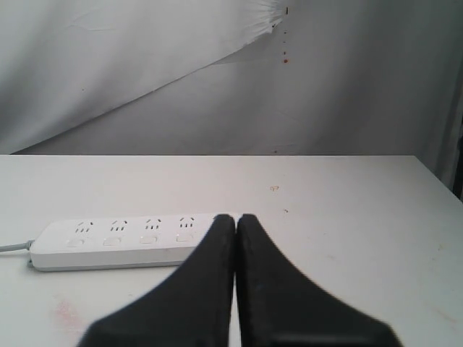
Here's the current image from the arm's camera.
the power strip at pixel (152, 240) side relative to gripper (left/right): left
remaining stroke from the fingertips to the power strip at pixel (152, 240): 24.9 cm
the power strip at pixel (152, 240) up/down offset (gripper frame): down by 15.6 cm
